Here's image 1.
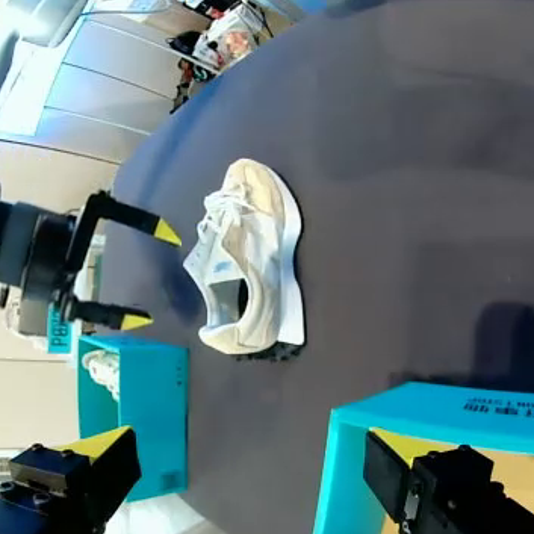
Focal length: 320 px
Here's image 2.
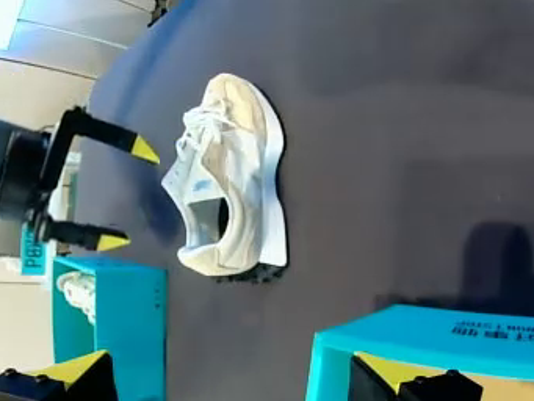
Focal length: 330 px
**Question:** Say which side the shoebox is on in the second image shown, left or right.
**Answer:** Left.

